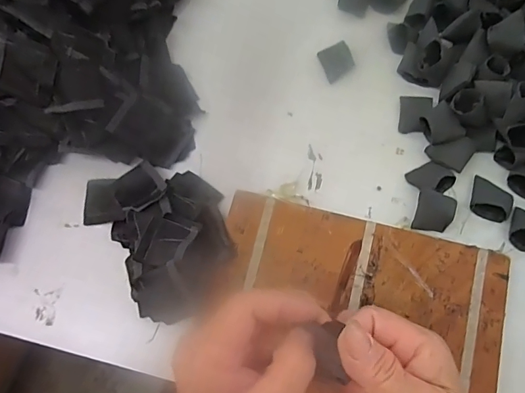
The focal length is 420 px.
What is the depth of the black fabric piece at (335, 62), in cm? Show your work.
Edges: (328, 47), (342, 77)
Real span ≈ 3.8 cm
Apparent span = √((342 − 328)² + (77 − 47)²) = 33 px
Distance from the camera = focal length × real span ÷ apparent span = 420 × 3.8 ÷ 33 = 48.4 cm
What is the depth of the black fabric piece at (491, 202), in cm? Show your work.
Edges: (471, 192), (511, 211)
Real span ≈ 4.3 cm
Apparent span = √((511 − 471)² + (211 − 192)²) = 44 px
Distance from the camera = focal length × real span ÷ apparent span = 420 × 4.3 ÷ 44 = 41.0 cm
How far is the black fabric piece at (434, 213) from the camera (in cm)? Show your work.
Edges: (435, 191), (425, 231)
Real span ≈ 4.0 cm
Apparent span = √((435 − 425)² + (231 − 191)²) = 41 px
Distance from the camera = focal length × real span ÷ apparent span = 420 × 4.0 ÷ 41 = 41.0 cm
